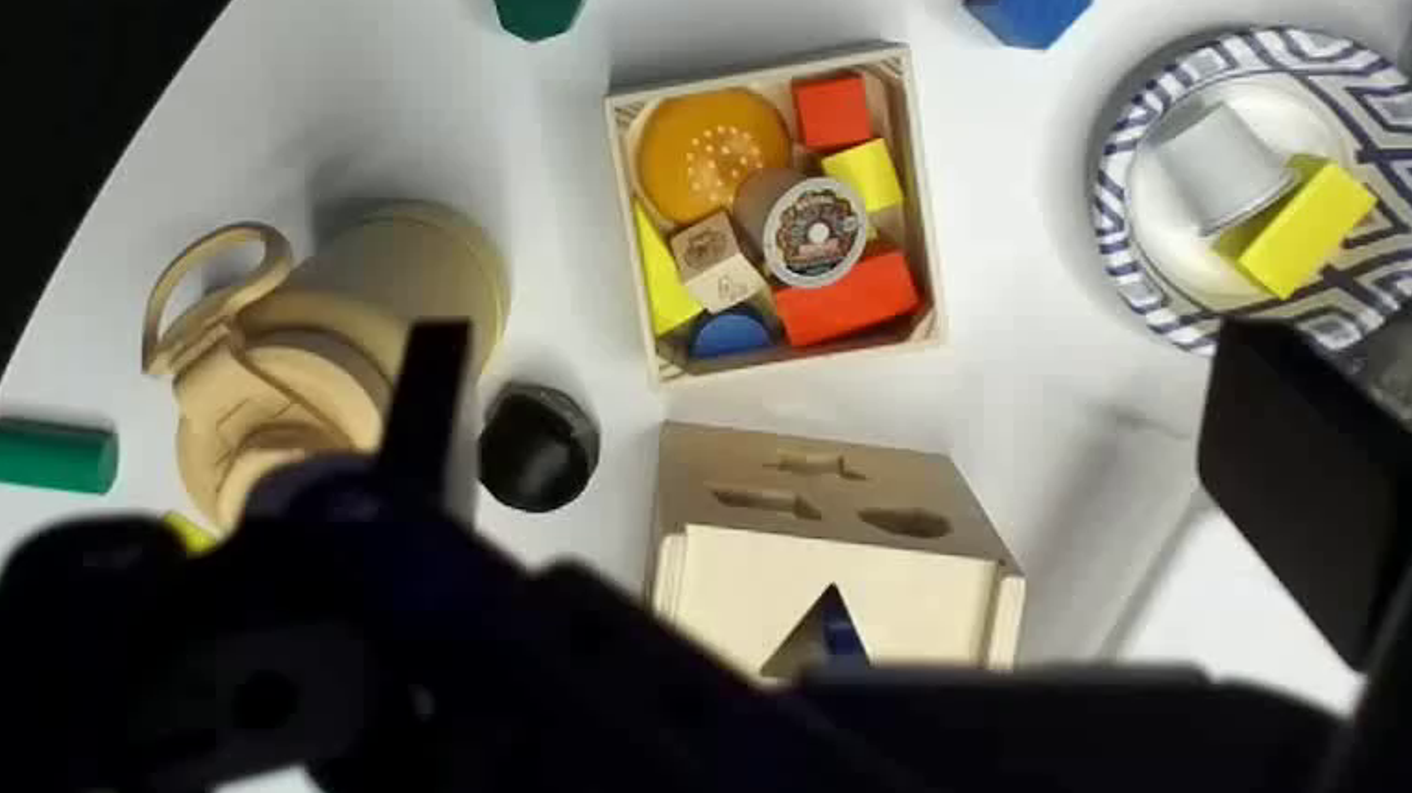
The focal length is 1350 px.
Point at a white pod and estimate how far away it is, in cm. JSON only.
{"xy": [1222, 170], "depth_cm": 58.5}
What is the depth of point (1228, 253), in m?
0.588
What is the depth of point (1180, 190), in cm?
59.4
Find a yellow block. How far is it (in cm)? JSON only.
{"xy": [1300, 233], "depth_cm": 58.0}
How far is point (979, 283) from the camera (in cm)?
61.2
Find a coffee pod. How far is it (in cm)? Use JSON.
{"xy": [816, 233], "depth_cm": 56.2}
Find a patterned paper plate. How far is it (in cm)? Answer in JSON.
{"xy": [1405, 157], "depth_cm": 57.9}
